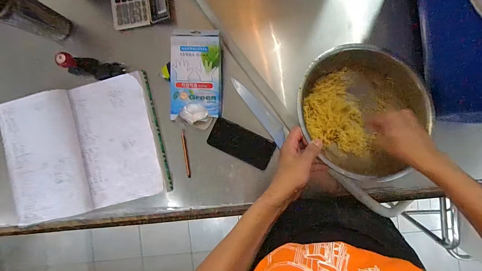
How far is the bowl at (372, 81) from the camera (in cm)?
54.8
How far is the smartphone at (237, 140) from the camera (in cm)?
62.5
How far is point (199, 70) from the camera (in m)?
0.58
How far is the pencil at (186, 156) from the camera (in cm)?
62.7
